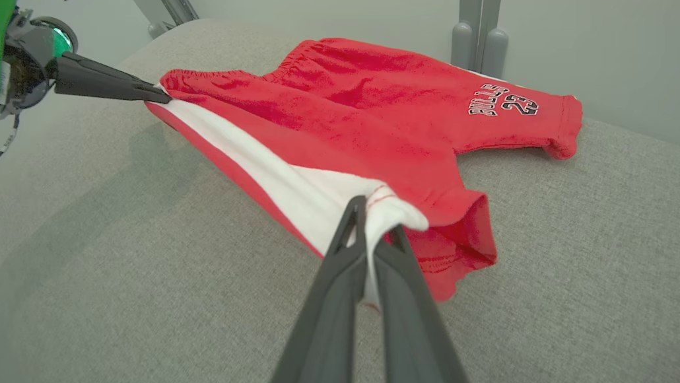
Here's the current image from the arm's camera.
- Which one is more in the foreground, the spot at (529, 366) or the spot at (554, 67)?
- The spot at (529, 366)
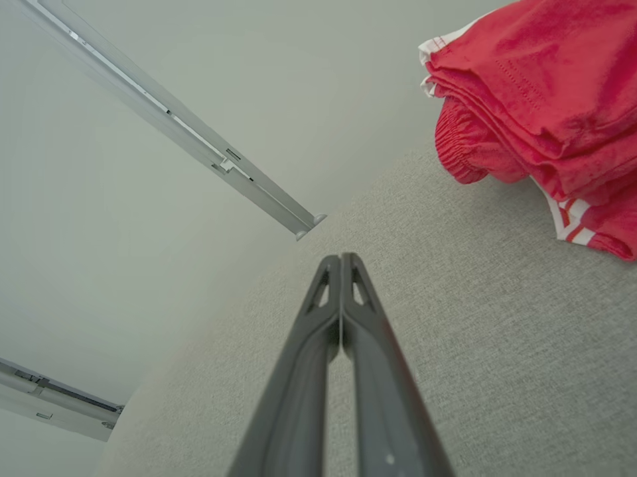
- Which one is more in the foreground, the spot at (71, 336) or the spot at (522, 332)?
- The spot at (522, 332)
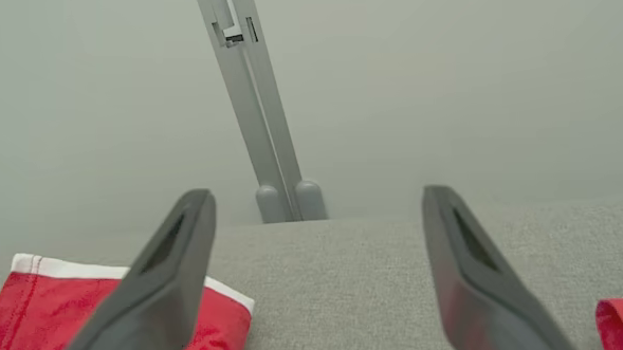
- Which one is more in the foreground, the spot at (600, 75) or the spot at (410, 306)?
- The spot at (410, 306)
